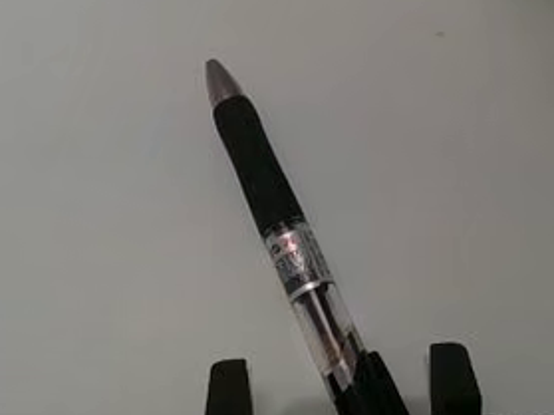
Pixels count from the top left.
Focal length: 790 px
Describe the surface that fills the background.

A plain, pale grey surface

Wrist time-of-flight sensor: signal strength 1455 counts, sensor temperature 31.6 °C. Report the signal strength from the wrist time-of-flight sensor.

The signal strength is 1455 counts.

What distance is pixel (249,122) from the camera at?

Around 19.9 cm

Which is closer to where the photo was taken from, the black pen at (288,241) or pixel (151,28)?

The black pen at (288,241)

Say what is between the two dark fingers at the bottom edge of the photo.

A pen with a black grip and a clear barrel is between the two fingers.

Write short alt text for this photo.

Black-gripped pen against a plain grey surface

